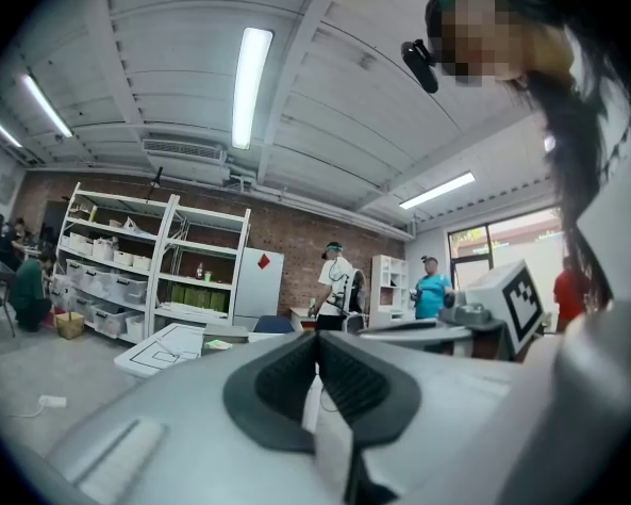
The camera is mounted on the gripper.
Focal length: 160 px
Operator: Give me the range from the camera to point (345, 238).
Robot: 131.6 in.
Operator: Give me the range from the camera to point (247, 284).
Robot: 73.1 in.
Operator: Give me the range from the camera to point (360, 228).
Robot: 140.0 in.
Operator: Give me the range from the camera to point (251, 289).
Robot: 73.6 in.
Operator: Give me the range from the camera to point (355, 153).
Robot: 77.7 in.
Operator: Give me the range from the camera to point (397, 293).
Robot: 138.0 in.
